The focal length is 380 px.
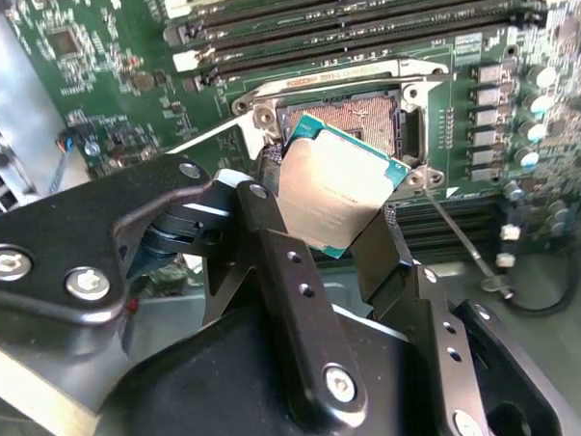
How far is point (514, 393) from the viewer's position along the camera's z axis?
93mm

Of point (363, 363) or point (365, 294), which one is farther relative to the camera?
point (365, 294)

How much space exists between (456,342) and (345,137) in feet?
0.25

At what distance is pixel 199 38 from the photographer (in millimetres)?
164

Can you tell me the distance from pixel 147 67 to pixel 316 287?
15.1cm

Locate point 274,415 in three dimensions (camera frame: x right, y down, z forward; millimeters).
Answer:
(-3, 31, 59)

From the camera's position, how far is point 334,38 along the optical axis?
6.54 inches

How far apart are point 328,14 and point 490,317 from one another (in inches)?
5.21

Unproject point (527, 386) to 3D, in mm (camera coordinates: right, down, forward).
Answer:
(58, 41, 91)

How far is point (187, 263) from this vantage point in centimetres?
25.3

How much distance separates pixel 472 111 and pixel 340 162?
0.287 ft

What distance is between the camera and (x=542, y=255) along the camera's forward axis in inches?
9.02

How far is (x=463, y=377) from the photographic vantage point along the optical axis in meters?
0.08

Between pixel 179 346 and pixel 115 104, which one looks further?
pixel 115 104

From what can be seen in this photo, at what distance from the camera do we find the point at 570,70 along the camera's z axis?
0.555ft

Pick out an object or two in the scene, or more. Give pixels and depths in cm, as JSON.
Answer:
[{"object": "green motherboard", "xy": [85, 48], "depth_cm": 17.8}, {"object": "locking lever", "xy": [472, 251], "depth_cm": 22.3}, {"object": "cpu", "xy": [339, 188], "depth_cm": 14.4}]

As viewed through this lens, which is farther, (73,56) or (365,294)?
(73,56)

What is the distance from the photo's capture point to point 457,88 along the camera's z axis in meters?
0.18
